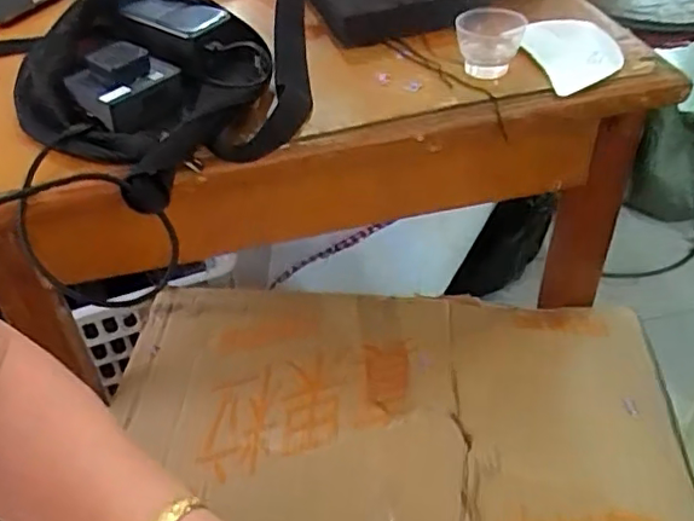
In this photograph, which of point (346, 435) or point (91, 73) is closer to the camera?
point (91, 73)

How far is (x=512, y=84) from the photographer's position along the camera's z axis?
568 millimetres

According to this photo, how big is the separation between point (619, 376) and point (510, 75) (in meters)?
0.322

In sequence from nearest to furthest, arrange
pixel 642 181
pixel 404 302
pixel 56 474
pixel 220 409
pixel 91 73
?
pixel 56 474 < pixel 91 73 < pixel 220 409 < pixel 404 302 < pixel 642 181

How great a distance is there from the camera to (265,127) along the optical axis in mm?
508

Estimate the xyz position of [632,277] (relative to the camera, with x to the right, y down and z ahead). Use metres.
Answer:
(0.471, 0.025, 1.192)

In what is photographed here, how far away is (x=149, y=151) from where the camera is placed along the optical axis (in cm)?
49.7

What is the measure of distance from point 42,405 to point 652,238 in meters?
1.126

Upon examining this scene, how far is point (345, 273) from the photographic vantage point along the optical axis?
3.621ft

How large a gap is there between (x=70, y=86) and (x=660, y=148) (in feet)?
3.561

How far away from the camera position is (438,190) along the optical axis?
60.9cm

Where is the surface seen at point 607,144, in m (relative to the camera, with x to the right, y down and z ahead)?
(0.232, -0.106, 0.634)

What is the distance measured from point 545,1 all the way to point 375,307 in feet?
1.213

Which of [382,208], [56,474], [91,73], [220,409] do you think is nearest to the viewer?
[56,474]

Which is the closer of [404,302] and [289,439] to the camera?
[289,439]

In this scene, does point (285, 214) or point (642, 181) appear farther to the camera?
point (642, 181)

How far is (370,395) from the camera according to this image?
2.241 ft

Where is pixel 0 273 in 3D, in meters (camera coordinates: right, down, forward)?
(-0.293, 0.011, 0.547)

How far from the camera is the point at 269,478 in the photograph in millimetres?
635

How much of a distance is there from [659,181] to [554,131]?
852 mm

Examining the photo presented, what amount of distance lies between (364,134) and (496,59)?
0.136m

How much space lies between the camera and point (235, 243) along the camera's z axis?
1.922 feet

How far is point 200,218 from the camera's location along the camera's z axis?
0.548m
